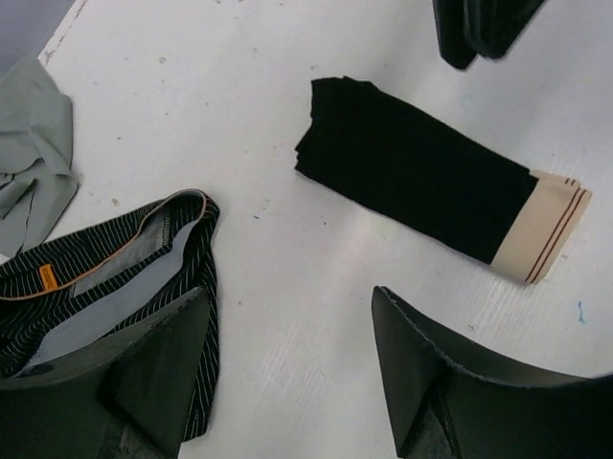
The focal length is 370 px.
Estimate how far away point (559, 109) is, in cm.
30.9
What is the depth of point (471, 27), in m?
0.121
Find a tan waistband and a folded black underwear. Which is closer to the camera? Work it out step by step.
Tan waistband: at (546, 229), depth ≈ 27.3 cm
Folded black underwear: at (412, 191), depth ≈ 31.0 cm
Comparison: 27.3 < 31.0
Closer: tan waistband
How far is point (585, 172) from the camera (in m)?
0.294
